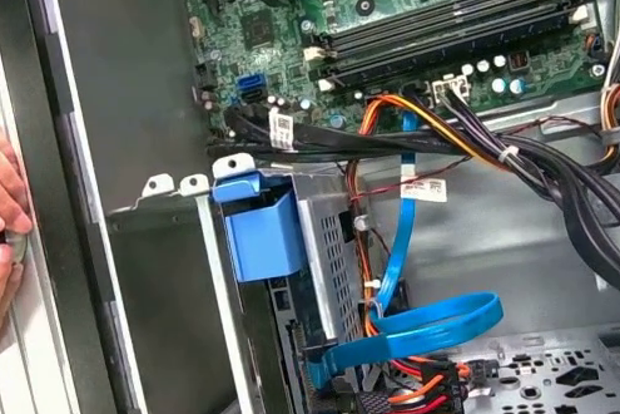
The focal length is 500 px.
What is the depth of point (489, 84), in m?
0.289
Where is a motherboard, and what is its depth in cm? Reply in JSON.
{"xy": [322, 13], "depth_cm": 31.5}
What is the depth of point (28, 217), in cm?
41.8
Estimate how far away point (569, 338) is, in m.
0.306
